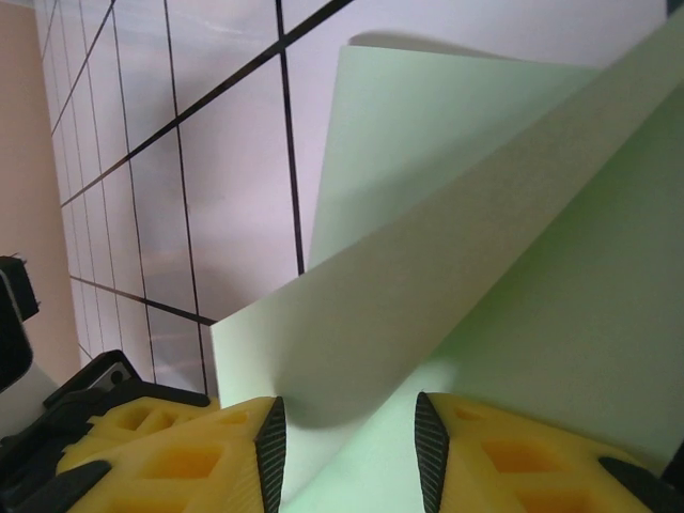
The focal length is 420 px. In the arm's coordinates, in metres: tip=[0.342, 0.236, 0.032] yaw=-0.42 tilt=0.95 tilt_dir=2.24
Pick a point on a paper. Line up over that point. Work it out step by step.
Paper: at (331, 342)
Going straight down, the gripper lands at: (386, 403)
Gap right in the picture ≈ -0.009 m
Gap up in the picture ≈ 0.015 m
Picture right, in the arm's axes = (cos(yaw), sin(yaw)) = (cos(-0.42), sin(-0.42)) = (0.913, -0.408)
Picture up, in the arm's axes = (-sin(yaw), cos(yaw)) = (0.408, 0.913)
Move = gap right × picture right + gap up × picture up = -0.009 × (0.913, -0.408) + 0.015 × (0.408, 0.913) = (-0.002, 0.017) m
New position = tip + move = (0.342, 0.236) + (-0.002, 0.017) = (0.340, 0.253) m
Distance to move = √((-0.002)² + 0.017²) = 0.017 m
Lined up before the move (within 0.02 m)? 0.017 < 0.02, so yes
